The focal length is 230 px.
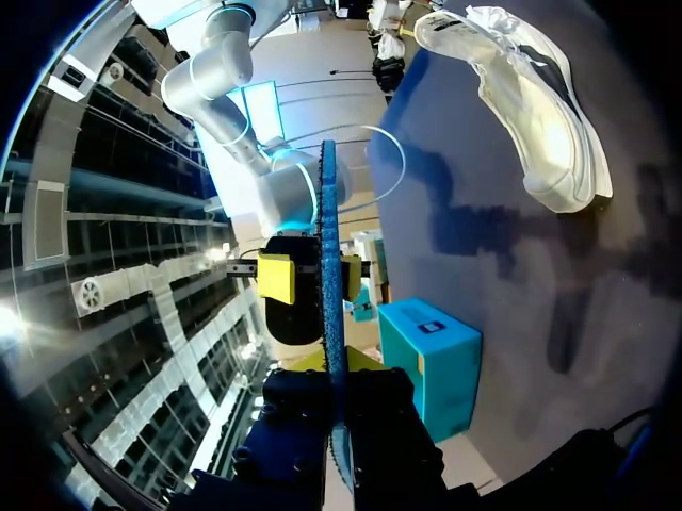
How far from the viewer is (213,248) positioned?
5.860 metres

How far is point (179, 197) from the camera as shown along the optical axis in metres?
4.424

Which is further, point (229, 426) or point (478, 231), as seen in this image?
point (229, 426)

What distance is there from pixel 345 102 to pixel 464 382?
7.970ft

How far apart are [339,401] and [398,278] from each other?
855 mm

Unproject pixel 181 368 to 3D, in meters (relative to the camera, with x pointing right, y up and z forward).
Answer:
(-3.433, -2.358, 3.607)

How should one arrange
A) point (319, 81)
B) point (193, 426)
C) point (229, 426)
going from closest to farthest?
1. point (319, 81)
2. point (193, 426)
3. point (229, 426)

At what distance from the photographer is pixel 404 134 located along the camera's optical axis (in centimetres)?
56.0

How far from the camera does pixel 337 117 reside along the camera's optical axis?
1.936 m

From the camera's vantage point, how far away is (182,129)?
4.163 metres

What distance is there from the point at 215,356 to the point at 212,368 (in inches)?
14.99

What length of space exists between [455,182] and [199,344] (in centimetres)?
580.3

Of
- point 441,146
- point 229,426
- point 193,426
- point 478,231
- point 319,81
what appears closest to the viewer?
point 478,231

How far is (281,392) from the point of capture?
68 millimetres

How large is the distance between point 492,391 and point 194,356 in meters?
5.624

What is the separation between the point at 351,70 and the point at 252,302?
6634mm

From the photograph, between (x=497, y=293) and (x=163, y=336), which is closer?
(x=497, y=293)

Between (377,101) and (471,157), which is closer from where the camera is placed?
(471,157)

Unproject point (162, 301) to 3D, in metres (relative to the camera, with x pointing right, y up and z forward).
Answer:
(-3.755, -0.871, 3.654)

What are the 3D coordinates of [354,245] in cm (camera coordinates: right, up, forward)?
(14.0, 14.3, 207.5)

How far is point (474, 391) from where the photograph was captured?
378mm

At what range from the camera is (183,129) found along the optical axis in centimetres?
419.7

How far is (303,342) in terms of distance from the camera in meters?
0.217
